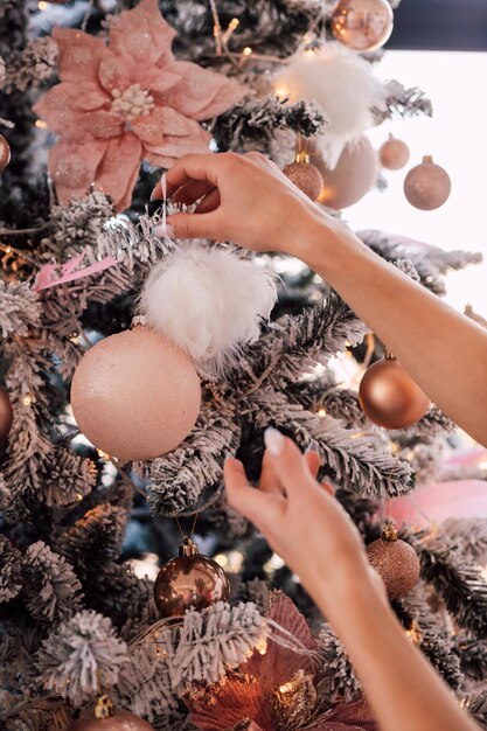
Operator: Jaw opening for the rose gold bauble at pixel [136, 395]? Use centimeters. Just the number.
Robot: 11.7
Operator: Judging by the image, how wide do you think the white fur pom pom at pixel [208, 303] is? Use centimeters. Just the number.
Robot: 11.7
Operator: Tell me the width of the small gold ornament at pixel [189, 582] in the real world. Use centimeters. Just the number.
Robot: 7.1
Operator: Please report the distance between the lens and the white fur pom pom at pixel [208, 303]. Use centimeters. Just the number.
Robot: 114.3
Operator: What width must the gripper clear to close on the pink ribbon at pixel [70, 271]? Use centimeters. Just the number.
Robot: 1.8
